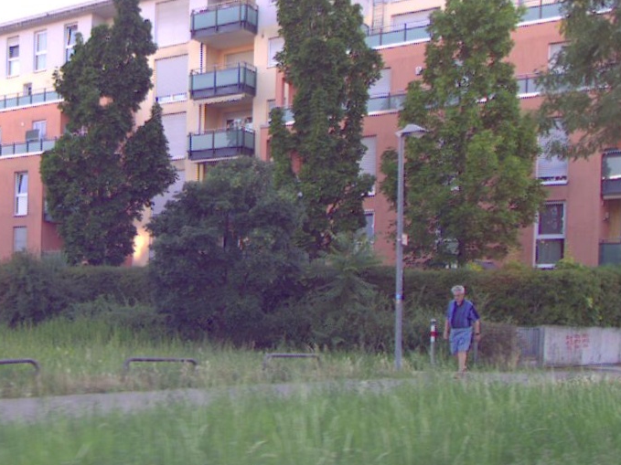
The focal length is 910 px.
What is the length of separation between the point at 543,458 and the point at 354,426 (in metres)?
1.58

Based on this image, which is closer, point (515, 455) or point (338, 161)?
point (515, 455)

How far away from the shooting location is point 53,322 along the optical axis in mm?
23636

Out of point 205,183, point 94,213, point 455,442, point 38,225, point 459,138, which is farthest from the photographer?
point 38,225

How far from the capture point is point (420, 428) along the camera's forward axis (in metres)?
7.48

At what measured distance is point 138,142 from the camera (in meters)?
35.4

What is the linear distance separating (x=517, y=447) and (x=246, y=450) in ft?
6.12

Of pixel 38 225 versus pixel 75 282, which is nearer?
pixel 75 282

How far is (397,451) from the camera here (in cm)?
635

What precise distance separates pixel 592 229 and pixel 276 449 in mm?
28474

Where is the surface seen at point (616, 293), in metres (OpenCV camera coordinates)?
(7.55, 1.56, 25.36)

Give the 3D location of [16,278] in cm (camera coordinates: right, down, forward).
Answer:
(-916, 131, 2740)

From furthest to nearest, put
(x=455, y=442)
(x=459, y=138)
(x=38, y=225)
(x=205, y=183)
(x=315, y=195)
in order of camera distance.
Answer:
(x=38, y=225), (x=315, y=195), (x=459, y=138), (x=205, y=183), (x=455, y=442)

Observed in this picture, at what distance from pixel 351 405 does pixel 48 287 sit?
22041 mm

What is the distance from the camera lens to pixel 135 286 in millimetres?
29483

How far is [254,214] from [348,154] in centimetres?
940

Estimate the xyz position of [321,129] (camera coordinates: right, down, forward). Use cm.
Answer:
(23, -310, 2967)

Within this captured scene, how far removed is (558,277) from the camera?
76.7ft

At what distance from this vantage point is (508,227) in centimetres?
2769

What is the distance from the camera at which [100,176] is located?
34748mm

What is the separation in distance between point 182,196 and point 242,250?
2.13m

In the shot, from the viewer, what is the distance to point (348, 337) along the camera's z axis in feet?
73.4
